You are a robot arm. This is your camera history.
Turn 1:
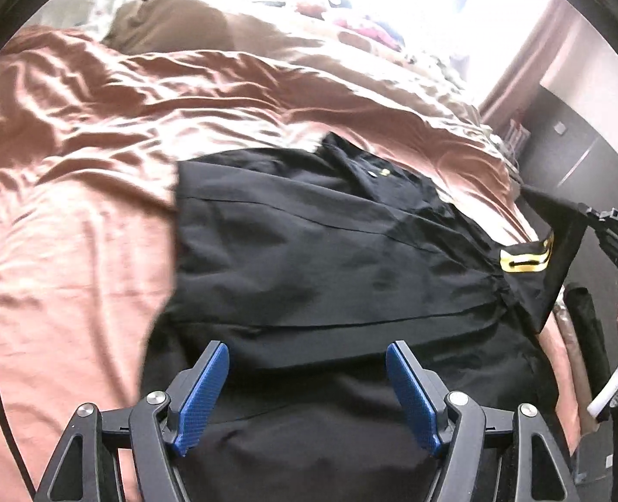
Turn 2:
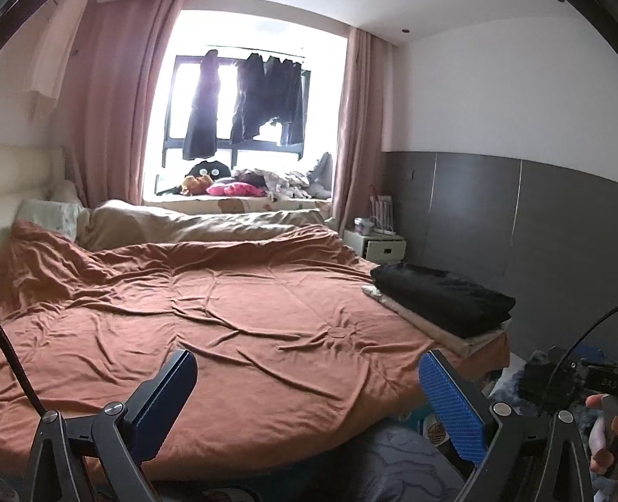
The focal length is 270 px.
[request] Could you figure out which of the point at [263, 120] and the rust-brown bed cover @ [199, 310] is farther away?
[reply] The point at [263, 120].
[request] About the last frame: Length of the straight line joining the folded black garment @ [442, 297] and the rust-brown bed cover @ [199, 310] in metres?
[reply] Around 0.654m.
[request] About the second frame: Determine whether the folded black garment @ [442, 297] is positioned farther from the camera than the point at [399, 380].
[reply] Yes.
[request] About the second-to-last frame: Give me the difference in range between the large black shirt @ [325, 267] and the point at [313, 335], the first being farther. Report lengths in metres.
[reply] Around 0.049m.
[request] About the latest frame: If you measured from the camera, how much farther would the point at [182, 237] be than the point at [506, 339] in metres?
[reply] Around 0.590m.
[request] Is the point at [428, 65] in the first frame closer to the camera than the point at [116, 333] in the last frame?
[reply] No.
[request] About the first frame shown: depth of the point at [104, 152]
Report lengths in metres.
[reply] Around 0.280m.
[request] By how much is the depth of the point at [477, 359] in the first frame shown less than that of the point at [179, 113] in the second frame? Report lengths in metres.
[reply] 1.833m.
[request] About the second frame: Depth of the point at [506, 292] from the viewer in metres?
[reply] Around 1.273m.
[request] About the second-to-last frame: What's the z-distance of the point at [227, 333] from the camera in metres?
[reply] Around 0.185m.
